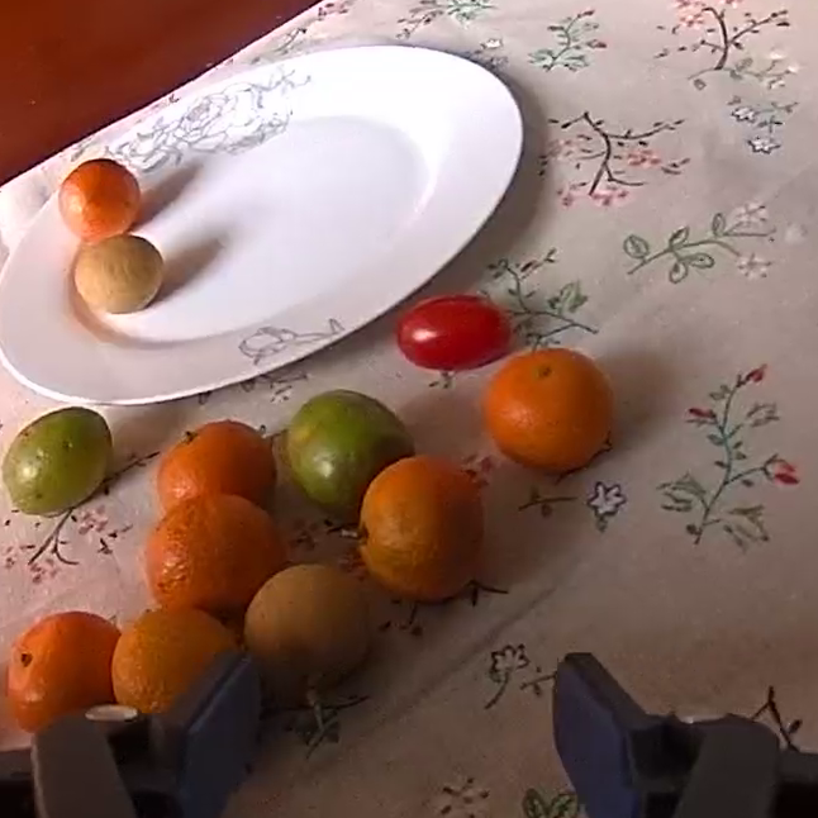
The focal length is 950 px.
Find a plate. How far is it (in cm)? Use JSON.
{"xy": [313, 190], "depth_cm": 33.3}
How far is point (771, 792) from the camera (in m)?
0.080
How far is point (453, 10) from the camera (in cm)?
40.4
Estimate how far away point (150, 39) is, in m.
0.428
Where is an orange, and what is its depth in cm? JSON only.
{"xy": [545, 402], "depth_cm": 21.4}
